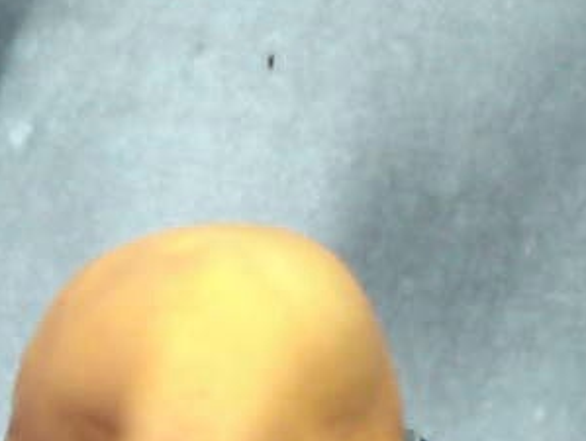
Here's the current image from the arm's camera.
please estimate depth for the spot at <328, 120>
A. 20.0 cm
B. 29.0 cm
B.
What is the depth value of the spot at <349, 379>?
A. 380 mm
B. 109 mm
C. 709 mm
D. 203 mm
B.
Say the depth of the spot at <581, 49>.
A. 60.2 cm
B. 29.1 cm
B.
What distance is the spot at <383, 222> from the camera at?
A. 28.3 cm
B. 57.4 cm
A.
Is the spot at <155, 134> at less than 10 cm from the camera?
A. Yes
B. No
B.
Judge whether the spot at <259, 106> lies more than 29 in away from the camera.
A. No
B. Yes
A.
